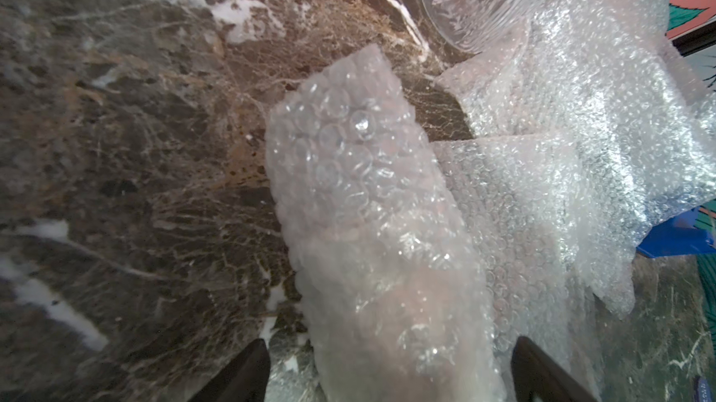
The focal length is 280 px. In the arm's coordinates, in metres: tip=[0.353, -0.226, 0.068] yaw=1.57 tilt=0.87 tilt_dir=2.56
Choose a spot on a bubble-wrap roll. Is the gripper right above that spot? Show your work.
Bubble-wrap roll: at (397, 219)
Going straight down, the gripper lands at: (330, 324)
Gap right in the image ≈ 0.004 m
Gap up in the image ≈ 0.043 m
Image right, in the arm's axes = (cos(yaw), sin(yaw)) = (cos(1.57), sin(1.57)) = (0.001, 1.000)
Image up, in the arm's axes = (-sin(yaw), cos(yaw)) = (-1.000, 0.001)
Move = gap right * image right + gap up * image up = 0.004 * (0.001, 1.000) + 0.043 * (-1.000, 0.001) = (-0.043, 0.004) m
New position = tip + move = (0.353, -0.226) + (-0.043, 0.004) = (0.310, -0.222) m
Length of the move = sqrt((-0.043)^2 + 0.004^2) = 0.043 m
Lined up (within 0.02 m)? 0.043 >= 0.02, so no
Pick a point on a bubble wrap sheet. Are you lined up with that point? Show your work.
Bubble wrap sheet: at (585, 73)
Going straight down, the gripper lands at: (330, 324)
Gap right in the image ≈ 0.246 m
Gap up in the image ≈ 0.202 m
Image right, in the arm's axes = (cos(yaw), sin(yaw)) = (cos(1.57), sin(1.57)) = (0.001, 1.000)
Image up, in the arm's axes = (-sin(yaw), cos(yaw)) = (-1.000, 0.001)
Move = gap right * image right + gap up * image up = 0.246 * (0.001, 1.000) + 0.202 * (-1.000, 0.001) = (-0.202, 0.246) m
New position = tip + move = (0.353, -0.226) + (-0.202, 0.246) = (0.151, 0.020) m
Length of the move = sqrt((-0.202)^2 + 0.246^2) = 0.318 m
Lined up (within 0.02 m)? 0.318 >= 0.02, so no
